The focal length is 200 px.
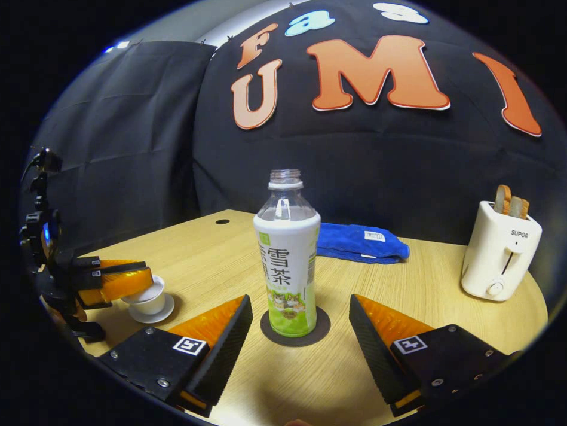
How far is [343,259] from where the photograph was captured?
380 mm

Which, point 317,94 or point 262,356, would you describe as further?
point 317,94

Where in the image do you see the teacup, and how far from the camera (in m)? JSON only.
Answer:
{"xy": [149, 301], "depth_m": 0.181}

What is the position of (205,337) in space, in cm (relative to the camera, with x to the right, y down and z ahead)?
(-4.4, 7.6, 7.7)

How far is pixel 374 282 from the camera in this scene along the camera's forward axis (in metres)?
0.290

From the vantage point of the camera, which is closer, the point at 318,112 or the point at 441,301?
the point at 441,301

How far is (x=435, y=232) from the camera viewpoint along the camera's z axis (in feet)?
1.141

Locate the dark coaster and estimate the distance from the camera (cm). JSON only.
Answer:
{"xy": [299, 341], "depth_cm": 18.1}

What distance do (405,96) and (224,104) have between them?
2.441 feet

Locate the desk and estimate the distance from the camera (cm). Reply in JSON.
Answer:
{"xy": [435, 309], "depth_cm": 18.3}

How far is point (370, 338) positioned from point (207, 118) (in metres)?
1.070

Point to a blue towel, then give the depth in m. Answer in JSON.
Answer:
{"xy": [361, 242], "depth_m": 0.382}

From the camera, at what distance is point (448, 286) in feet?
0.719

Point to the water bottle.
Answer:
[286,254]

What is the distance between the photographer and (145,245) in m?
0.500

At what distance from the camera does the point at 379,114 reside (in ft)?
1.106

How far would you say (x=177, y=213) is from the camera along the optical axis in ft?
2.993

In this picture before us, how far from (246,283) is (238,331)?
22.6cm

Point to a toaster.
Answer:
[498, 250]

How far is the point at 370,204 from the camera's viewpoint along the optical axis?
43.6cm

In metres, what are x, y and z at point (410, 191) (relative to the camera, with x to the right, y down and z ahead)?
(0.280, -0.056, 0.356)

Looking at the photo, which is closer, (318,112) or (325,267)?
(325,267)

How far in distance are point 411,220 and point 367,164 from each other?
0.185 meters
